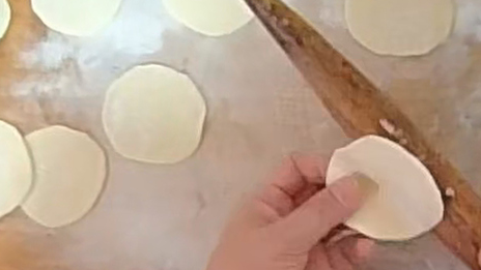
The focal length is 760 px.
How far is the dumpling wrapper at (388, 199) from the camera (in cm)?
40.1
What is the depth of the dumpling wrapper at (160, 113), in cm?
50.5
